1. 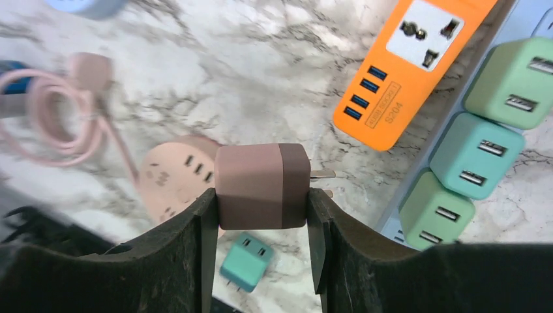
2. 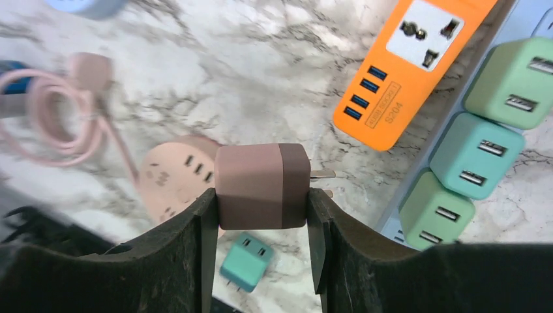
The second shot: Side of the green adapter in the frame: right.
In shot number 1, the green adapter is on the right.
